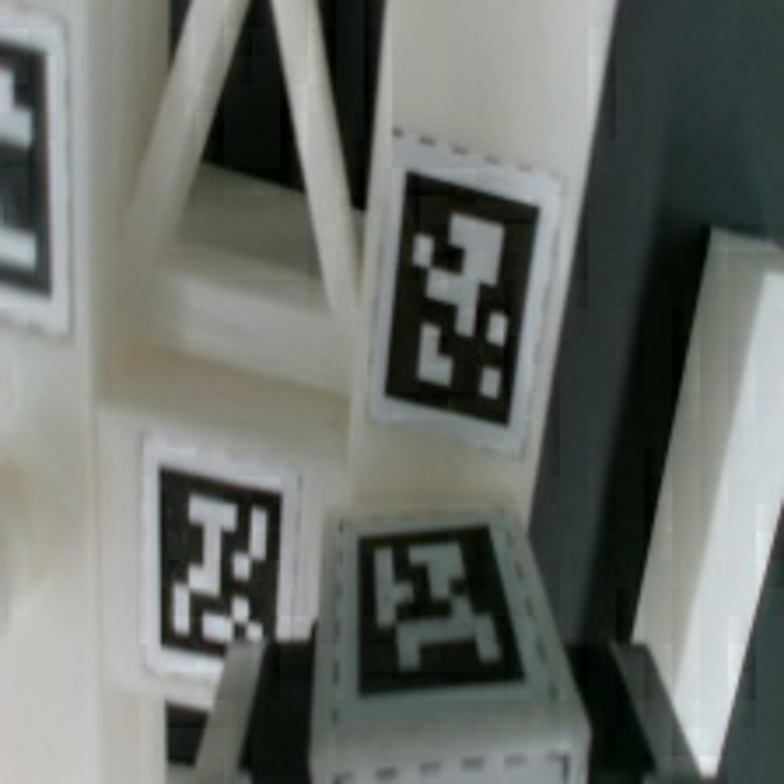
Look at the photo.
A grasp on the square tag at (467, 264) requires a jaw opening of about 2.6 cm.
